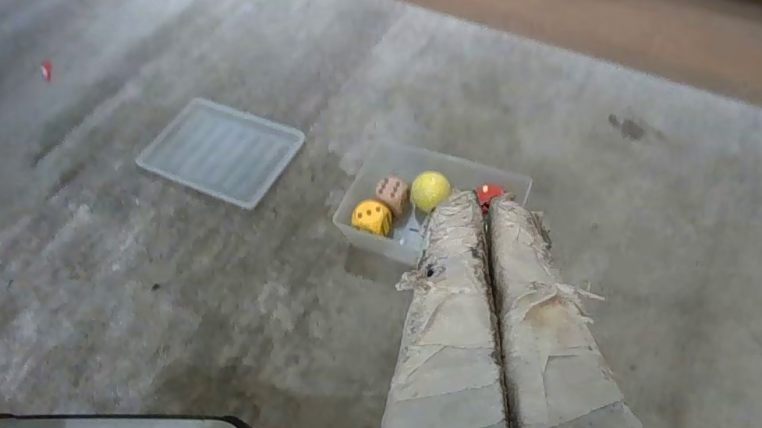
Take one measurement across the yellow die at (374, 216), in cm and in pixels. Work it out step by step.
True size ≈ 6.0 cm
Edges: (355, 210), (391, 222)
Apparent size = √((391 - 355)² + (222 - 210)²) = 38 px
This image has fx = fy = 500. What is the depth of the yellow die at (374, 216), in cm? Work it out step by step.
Distance = focal length · true size / apparent size = 500 · 6.0 / 38 = 78.9 cm
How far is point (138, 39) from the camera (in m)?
1.118
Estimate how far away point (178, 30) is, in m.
1.126
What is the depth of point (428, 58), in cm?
103.3
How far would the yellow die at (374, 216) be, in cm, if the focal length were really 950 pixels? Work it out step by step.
Distance = focal length · true size / apparent size = 950 · 6.0 / 38 = 150.0 cm
